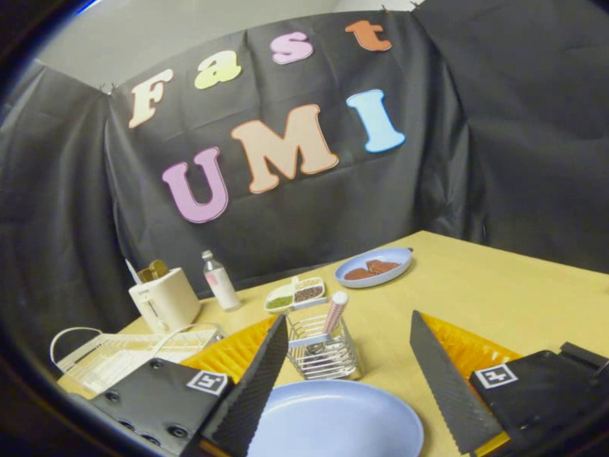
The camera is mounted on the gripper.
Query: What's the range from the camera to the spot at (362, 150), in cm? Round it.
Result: 93
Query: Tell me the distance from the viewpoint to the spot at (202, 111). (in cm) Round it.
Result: 93
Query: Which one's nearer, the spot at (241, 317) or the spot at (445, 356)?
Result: spot at (445, 356)
